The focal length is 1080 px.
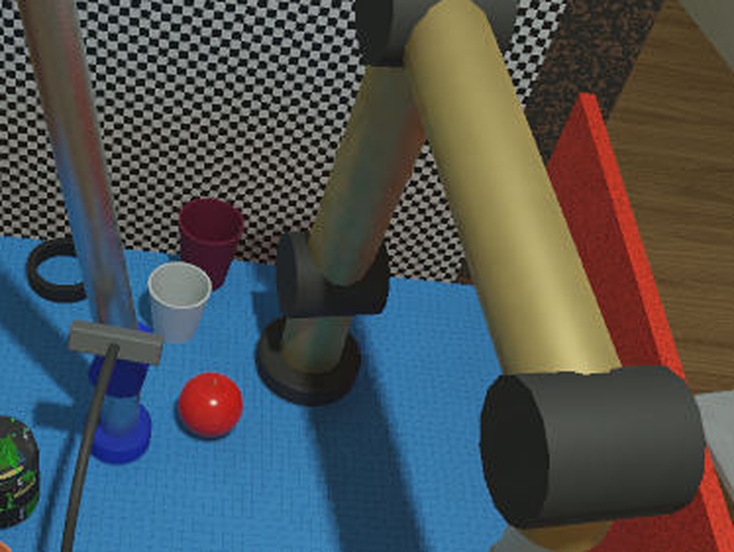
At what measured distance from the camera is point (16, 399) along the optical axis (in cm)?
126.8

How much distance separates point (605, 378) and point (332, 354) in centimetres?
65.8

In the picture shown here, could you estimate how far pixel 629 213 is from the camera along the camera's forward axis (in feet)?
3.97

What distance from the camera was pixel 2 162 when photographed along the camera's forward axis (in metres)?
1.62

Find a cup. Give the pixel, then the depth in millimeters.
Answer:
(177, 291), 1392 millimeters

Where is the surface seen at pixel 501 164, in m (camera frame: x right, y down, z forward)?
(0.099, -0.082, 0.812)

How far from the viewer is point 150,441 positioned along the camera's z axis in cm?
126.2

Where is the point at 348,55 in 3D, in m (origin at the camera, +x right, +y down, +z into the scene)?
(-0.027, -0.305, 1.528)

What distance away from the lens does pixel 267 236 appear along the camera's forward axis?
69.61 inches

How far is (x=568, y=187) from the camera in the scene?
1.35m

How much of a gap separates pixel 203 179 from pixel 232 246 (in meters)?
0.31

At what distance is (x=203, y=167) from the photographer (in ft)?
5.43

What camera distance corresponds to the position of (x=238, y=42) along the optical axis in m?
1.50
